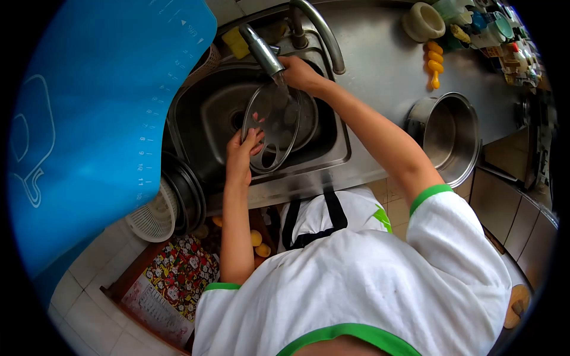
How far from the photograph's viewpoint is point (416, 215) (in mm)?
182

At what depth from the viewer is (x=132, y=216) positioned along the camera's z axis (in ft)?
1.557

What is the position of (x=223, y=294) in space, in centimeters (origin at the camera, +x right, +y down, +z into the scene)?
(-10.4, 20.8, 24.1)

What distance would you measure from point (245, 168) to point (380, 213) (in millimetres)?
321

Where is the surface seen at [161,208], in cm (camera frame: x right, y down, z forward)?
(-42.4, 12.7, 51.0)

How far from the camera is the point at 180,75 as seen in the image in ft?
0.333

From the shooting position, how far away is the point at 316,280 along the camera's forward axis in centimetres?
18.0

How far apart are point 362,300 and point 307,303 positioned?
0.201 ft

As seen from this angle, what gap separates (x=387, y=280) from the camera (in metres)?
0.138

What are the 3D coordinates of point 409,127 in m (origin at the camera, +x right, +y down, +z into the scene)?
(0.282, -0.100, 0.337)

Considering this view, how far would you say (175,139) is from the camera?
53.9 cm

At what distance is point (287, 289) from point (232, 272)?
181 mm

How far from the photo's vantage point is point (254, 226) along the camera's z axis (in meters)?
0.745

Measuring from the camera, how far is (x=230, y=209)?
339 millimetres

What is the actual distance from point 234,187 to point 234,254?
0.133 metres

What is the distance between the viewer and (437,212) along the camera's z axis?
0.154 meters
